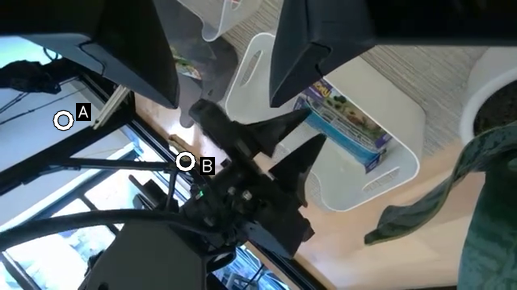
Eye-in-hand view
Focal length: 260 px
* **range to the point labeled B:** 67.5 cm
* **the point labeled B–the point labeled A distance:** 336.1 cm
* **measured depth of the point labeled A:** 319.7 cm
